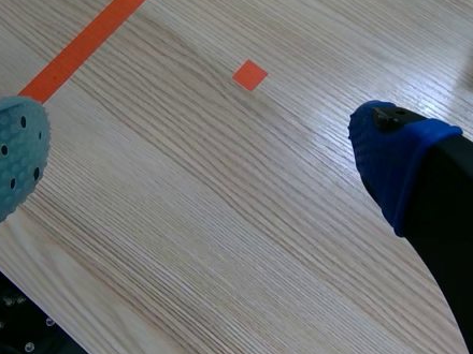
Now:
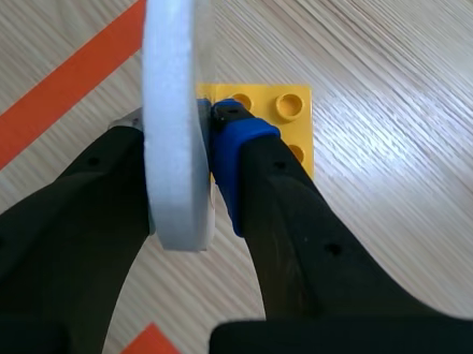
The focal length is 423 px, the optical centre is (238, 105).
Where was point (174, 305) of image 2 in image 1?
[260, 50]
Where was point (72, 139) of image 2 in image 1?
out of view
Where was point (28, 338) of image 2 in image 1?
on the gripper
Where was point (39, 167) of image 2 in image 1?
out of view
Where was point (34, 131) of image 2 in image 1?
out of view
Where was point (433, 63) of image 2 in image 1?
out of view
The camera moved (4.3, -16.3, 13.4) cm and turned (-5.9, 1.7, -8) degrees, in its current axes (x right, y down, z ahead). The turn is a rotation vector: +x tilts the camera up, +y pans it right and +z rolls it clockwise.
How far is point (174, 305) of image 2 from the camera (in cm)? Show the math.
Match in image 1: (260, 50)
Lens distortion: small
Corrected for the turn = (260, 50) rotated by (5.9, -1.7, 8) degrees = (258, 8)
Disparity in y = 8 − 305 = -297 px
Pixels from centre = 8 − 105 = -97 px
Depth = (focal length × move down − pixels from centre × move ahead) / disparity = (423 × (-16.3) − (-97) × 13.4) / (-297) = (-6894.9 − (-1299.8)) / (-297) = -5595.1 / (-297) = 18.8 cm
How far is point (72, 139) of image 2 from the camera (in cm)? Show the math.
Match in image 1: out of view, so can't triangulate
Depth ≈ 19.8 cm
